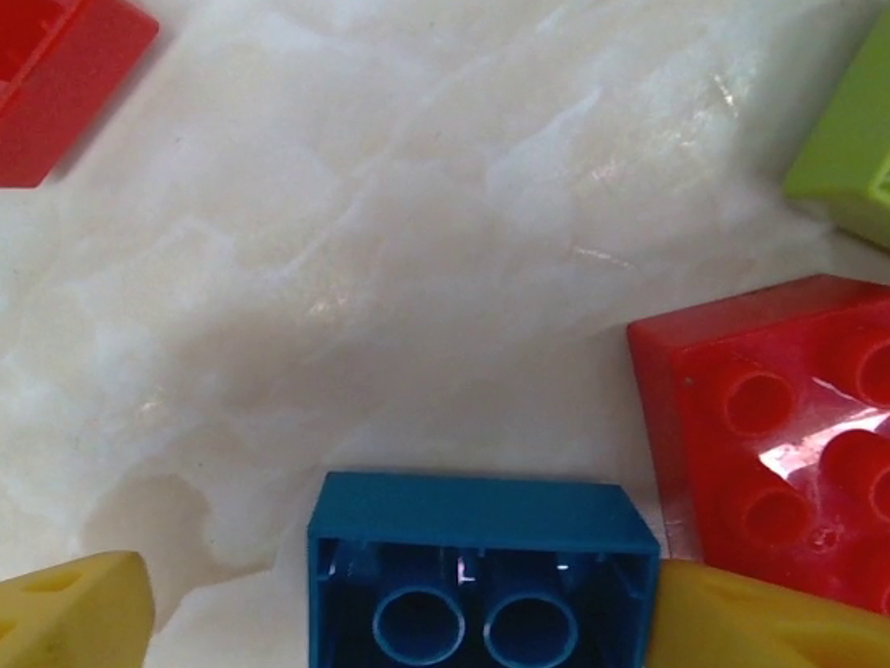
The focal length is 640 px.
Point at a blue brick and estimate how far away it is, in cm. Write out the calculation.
Position in the image: (481, 602)
Edge pixels: (309, 593), (650, 611)
Apparent span = √((650 - 309)² + (611 - 593)²) = 341 px
Real span ≈ 4.8 cm
Distance = focal length × real span / apparent span = 640 × 4.8 / 341 = 9.0 cm
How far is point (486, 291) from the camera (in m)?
0.101
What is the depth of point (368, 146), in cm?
9.7
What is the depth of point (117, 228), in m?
0.102
